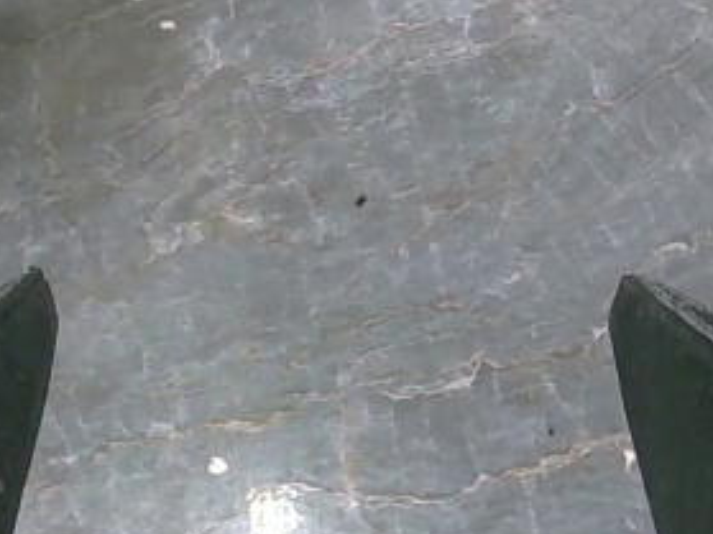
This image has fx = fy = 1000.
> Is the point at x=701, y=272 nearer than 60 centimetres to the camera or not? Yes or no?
Yes.
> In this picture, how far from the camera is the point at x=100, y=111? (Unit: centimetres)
Approximately 46.0 centimetres.
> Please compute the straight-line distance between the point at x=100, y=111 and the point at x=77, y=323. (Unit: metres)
Close to 0.100 metres.
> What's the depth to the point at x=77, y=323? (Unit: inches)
17.2 inches from the camera.
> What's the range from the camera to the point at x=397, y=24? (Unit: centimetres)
I'd estimate 43.1 centimetres.
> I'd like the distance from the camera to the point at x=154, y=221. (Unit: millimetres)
It's 439 millimetres away.
